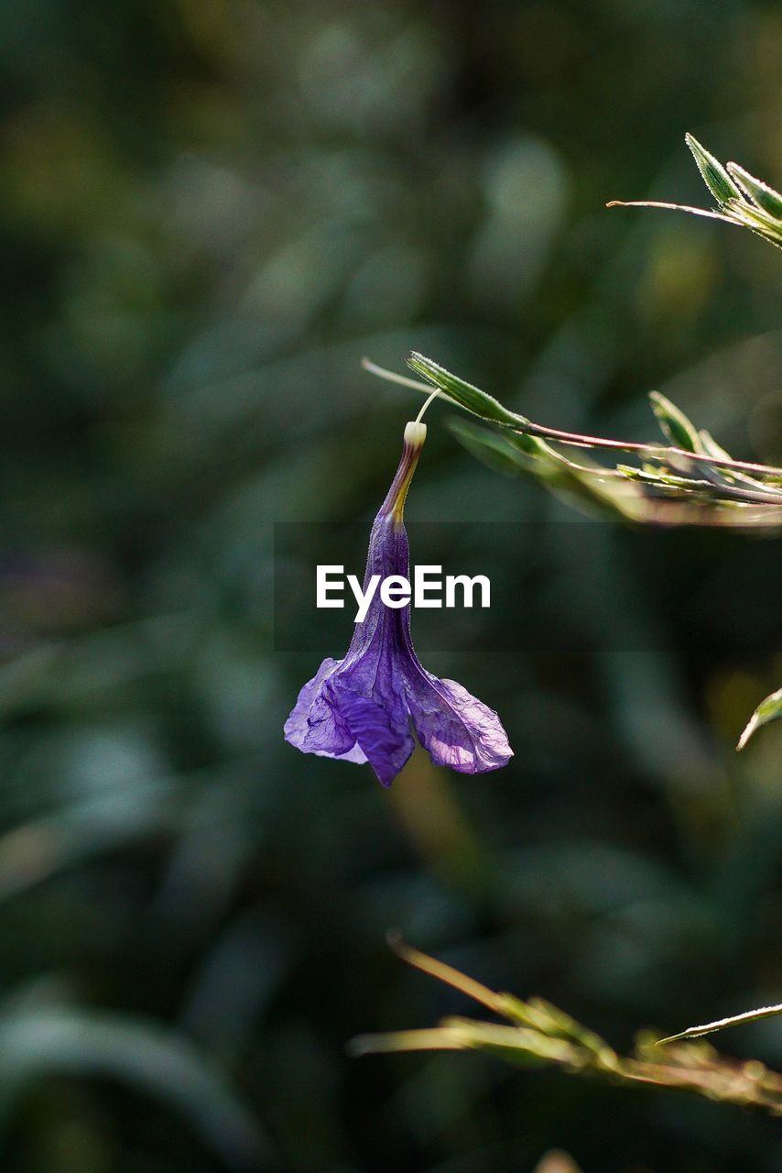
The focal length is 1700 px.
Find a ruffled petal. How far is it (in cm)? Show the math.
Position in the image: (456, 725)
Edges: (408, 679), (498, 767)
Size in the image = sqrt((498 - 408)^2 + (767 - 679)^2) = 126 px
Physical size: about 1.5 cm
Depth = focal length * physical size / size in the image = 1700 * 1.5 / 126 = 20.2 cm
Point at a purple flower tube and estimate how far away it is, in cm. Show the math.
Position in the image: (394, 675)
Edges: (394, 778), (405, 430)
Size in the image = sqrt((405 - 394)^2 + (778 - 430)^2) = 348 px
Physical size: about 4.2 cm
Depth = focal length * physical size / size in the image = 1700 * 4.2 / 348 = 20.5 cm
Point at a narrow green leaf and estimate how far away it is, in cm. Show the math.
Position in the image: (463, 392)
Edges: (408, 358), (518, 425)
Size in the image = sqrt((518 - 408)^2 + (425 - 358)^2) = 129 px
Physical size: about 1.4 cm
Depth = focal length * physical size / size in the image = 1700 * 1.4 / 129 = 18.4 cm
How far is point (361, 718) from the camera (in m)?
0.20
